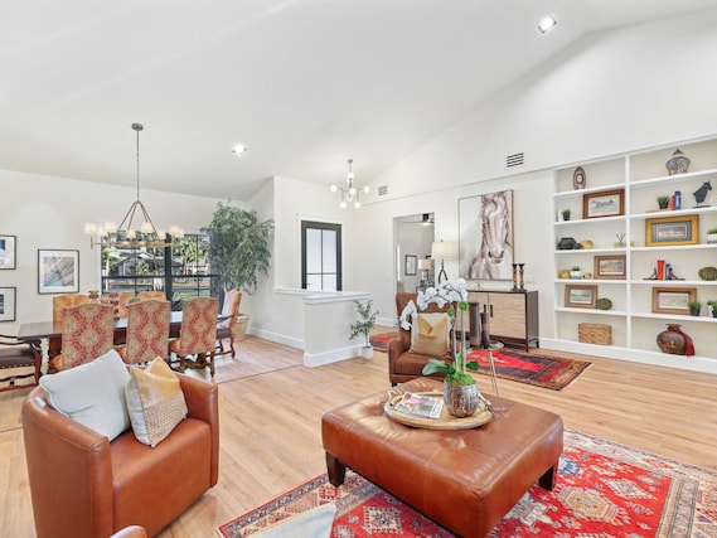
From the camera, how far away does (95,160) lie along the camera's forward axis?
511 cm

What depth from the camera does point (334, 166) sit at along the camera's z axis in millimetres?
6809

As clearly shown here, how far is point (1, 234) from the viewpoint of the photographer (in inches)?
193

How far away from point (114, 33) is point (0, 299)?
13.1 ft

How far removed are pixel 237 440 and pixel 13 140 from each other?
4.62 m

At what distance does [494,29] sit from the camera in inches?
174

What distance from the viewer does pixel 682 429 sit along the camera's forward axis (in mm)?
2915

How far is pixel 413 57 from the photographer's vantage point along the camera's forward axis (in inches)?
177

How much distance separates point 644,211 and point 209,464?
5.77 m

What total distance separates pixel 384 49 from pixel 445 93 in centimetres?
155

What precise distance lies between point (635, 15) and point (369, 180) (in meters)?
4.72

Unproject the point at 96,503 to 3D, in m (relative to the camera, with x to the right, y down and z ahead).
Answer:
(-1.04, 0.93, 1.44)

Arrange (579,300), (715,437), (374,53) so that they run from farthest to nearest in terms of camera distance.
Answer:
(579,300) > (374,53) > (715,437)

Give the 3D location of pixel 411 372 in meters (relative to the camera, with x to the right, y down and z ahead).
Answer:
(0.49, 0.96, 3.44)

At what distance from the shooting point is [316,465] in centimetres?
243

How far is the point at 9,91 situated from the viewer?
3.65 m

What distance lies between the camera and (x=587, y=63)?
16.6 ft

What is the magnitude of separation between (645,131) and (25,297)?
8509 millimetres

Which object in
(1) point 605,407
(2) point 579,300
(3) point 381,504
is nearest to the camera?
(3) point 381,504

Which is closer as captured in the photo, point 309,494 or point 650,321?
point 309,494

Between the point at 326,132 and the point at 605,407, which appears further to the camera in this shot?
the point at 326,132

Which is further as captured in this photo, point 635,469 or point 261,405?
point 261,405

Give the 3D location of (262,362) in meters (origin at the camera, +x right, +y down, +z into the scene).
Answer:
(-1.33, 1.28, 5.05)
